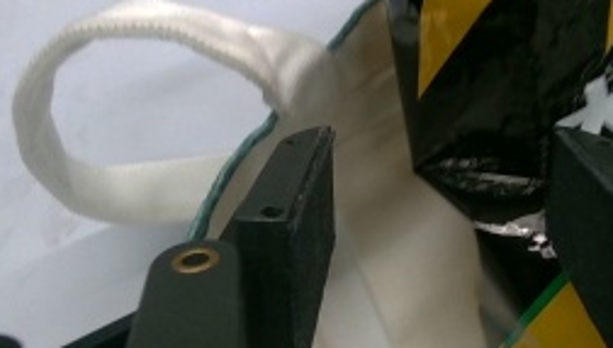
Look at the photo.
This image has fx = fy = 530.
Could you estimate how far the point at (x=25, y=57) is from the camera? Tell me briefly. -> 268 mm, roughly.
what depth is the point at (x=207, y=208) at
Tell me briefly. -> 109 mm or so.
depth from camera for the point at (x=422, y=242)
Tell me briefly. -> Roughly 187 mm from the viewpoint.
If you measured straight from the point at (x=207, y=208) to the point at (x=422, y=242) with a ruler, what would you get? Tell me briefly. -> Straight line: 101 mm.
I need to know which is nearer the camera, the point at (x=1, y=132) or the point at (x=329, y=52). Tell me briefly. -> That would be the point at (x=329, y=52).
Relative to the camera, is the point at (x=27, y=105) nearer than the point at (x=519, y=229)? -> No
